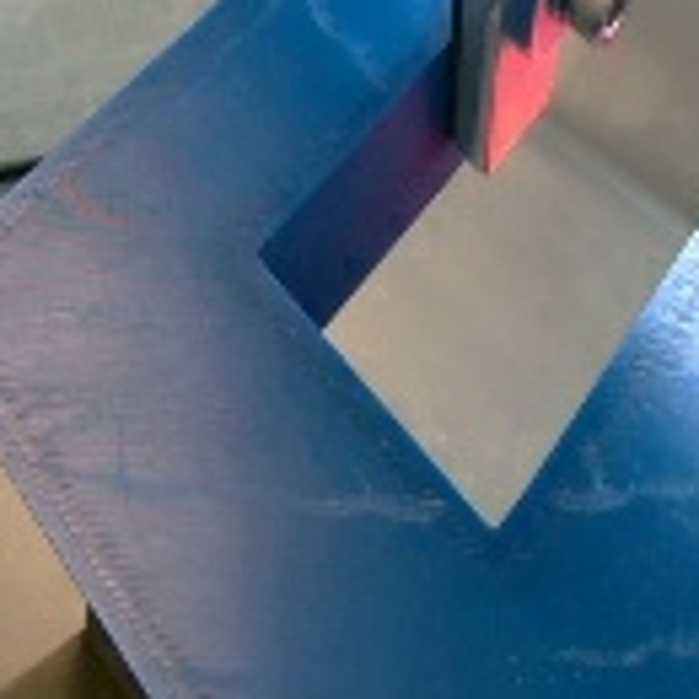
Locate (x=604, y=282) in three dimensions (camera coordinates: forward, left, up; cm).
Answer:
(42.3, -13.0, 2.6)

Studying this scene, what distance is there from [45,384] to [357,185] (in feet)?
0.151

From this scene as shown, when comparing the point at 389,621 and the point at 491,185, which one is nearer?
the point at 389,621

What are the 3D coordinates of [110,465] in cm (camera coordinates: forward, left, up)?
(10.1, 2.8, -1.0)

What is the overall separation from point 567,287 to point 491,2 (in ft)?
1.017

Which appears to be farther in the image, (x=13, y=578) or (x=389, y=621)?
(x=13, y=578)

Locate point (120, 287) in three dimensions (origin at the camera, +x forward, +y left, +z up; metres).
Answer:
(0.110, 0.030, 0.006)

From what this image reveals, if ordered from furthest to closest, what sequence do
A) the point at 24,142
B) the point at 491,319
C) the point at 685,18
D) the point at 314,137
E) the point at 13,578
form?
the point at 685,18
the point at 491,319
the point at 24,142
the point at 13,578
the point at 314,137

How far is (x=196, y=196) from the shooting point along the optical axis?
0.374ft

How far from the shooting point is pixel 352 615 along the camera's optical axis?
0.307ft

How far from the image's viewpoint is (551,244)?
43.0cm

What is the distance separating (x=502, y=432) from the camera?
0.314 m

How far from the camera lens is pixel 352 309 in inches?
13.17

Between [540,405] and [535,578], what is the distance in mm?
245

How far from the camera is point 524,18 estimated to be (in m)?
0.114

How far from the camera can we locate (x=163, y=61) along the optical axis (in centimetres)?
12.3

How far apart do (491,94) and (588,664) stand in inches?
2.36

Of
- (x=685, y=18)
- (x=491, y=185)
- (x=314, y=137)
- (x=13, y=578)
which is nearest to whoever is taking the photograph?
(x=314, y=137)

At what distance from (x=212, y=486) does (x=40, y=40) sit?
0.270 metres

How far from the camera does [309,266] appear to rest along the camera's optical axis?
0.396 feet

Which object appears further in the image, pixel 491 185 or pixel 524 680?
pixel 491 185

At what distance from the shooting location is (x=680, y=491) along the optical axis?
0.318ft

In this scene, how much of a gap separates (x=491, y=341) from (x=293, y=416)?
0.260 metres
